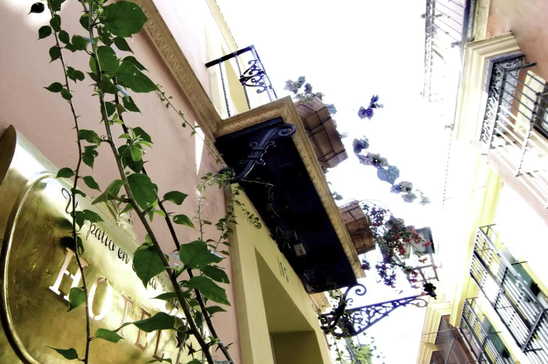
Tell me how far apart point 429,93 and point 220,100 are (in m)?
5.81

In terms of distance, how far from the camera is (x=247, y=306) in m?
2.35

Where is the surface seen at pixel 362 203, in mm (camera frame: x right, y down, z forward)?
(1075, 262, 5048)

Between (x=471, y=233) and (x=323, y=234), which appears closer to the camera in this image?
(x=323, y=234)

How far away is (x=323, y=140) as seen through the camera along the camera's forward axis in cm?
393

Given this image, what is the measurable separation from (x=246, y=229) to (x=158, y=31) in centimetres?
147

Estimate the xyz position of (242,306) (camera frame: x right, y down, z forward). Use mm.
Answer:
(-185, 713, 2323)

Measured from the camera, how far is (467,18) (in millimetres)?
6472

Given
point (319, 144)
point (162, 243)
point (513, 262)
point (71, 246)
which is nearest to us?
point (71, 246)

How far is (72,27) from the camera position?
5.11ft

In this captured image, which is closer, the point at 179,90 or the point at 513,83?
the point at 179,90

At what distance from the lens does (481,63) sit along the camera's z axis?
19.5 feet

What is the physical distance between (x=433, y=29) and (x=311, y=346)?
5537mm

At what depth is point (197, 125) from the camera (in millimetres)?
2452

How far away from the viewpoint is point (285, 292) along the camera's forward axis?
3.69 meters

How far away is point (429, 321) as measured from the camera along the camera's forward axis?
49.2 feet

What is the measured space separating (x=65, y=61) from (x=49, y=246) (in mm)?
876

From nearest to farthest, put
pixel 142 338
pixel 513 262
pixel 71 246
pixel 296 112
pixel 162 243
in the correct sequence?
pixel 71 246
pixel 142 338
pixel 162 243
pixel 296 112
pixel 513 262

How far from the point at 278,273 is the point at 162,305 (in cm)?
235

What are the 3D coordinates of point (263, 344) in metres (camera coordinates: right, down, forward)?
(-0.06, 0.97, 2.42)

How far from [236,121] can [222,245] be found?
95cm

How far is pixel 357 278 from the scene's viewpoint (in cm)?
468

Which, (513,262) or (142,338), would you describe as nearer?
(142,338)
